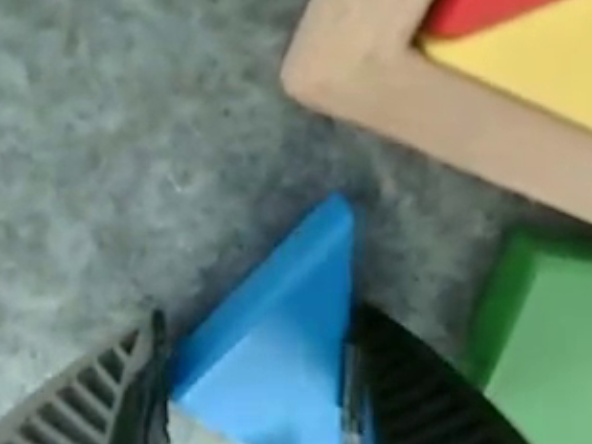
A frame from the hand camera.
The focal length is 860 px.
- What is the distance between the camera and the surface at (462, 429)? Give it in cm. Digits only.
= 9.8
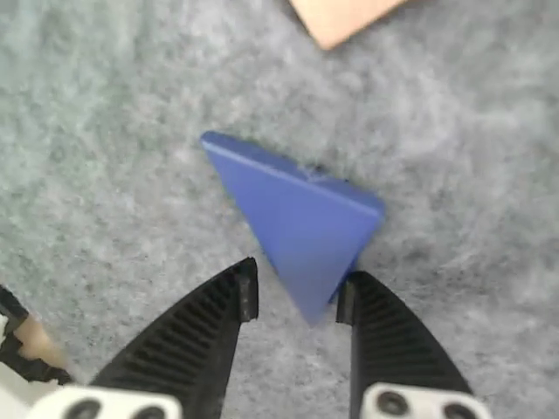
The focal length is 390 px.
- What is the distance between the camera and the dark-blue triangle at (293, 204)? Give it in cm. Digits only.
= 10.1
